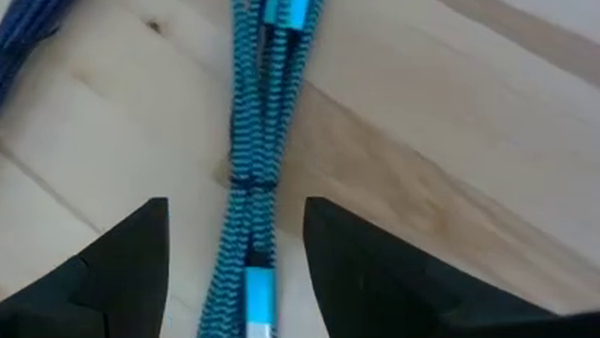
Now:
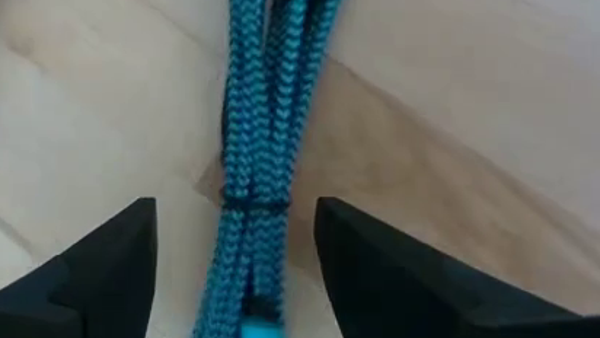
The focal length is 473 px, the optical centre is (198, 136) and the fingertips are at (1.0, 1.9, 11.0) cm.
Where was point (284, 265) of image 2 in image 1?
[273, 227]
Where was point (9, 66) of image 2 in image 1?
[76, 92]
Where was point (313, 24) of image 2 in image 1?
[292, 59]
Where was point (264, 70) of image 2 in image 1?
[258, 92]
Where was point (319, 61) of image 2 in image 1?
[297, 85]
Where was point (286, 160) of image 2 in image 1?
[274, 154]
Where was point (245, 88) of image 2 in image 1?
[244, 104]
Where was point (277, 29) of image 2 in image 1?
[266, 64]
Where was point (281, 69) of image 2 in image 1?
[269, 91]
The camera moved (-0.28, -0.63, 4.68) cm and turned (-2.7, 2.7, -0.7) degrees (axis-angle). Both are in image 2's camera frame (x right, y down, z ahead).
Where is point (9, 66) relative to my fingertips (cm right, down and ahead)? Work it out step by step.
Match in image 1: (76, 92)
Lens distortion: small
Without the rotation = (76, 92) rotated by (2.7, -2.7, 0.7) degrees = (52, 67)
Parallax in x = 52 - 9 = 43 px
Pixels from centre = 52 - 198 = -146 px
Depth = (focal length · move right - pixels from centre · move ahead) / parallax = (473 · (-0.28) - (-146) · 4.68) / 43 = (-132.44 - (-683.28)) / 43 = 550.84 / 43 = 12.8 cm
Right of the camera = (x - centre x) · depth / focal length = (9 - 198) · 12.8 / 473 = -5.1 cm
Down from the camera = (y - centre y) · depth / focal length = (66 - 136) · 12.8 / 473 = -1.9 cm
From the fingertips = (right, down, depth) - fingertips = (-5.1, -1.9, 12.8) - (1.0, 1.9, 11.0) = (-6.1, -3.8, 1.8) cm
Would the fingertips close on that exact spot? no
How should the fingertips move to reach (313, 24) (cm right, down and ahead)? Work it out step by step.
Match in image 1: (292, 59)
Lens distortion: small
Without the rotation = (292, 59) rotated by (2.7, -2.7, 0.7) degrees = (271, 38)
Parallax in x = 271 - 313 = -42 px
Pixels from centre = 271 - 198 = 73 px
Depth = (focal length · move right - pixels from centre · move ahead) / parallax = (473 · (-0.28) - 73 · 4.68) / (-42) = (-132.44 - 341.64) / (-42) = -474.08 / (-42) = 11.3 cm
Right of the camera = (x - centre x) · depth / focal length = (313 - 198) · 11.3 / 473 = 2.7 cm
Down from the camera = (y - centre y) · depth / focal length = (24 - 136) · 11.3 / 473 = -2.7 cm
From the fingertips = (right, down, depth) - fingertips = (2.7, -2.7, 11.3) - (1.0, 1.9, 11.0) = (1.7, -4.6, 0.3) cm
Would the fingertips close on that exact spot? no
